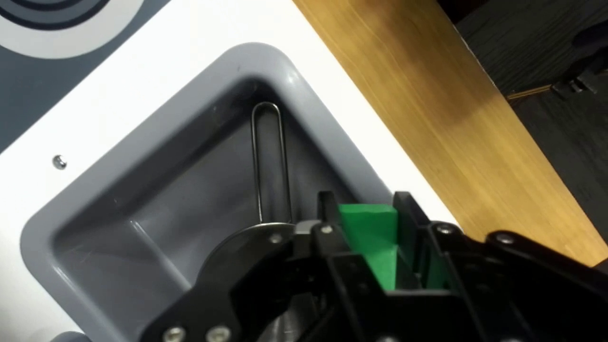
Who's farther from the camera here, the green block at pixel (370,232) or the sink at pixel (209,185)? the sink
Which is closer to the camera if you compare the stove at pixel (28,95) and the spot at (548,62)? the stove at pixel (28,95)
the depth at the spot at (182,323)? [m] 0.083 metres
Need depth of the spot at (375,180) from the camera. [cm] 17.8 centimetres
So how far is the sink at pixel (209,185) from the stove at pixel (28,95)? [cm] 11.6 centimetres
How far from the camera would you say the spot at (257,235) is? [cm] 12.3 centimetres
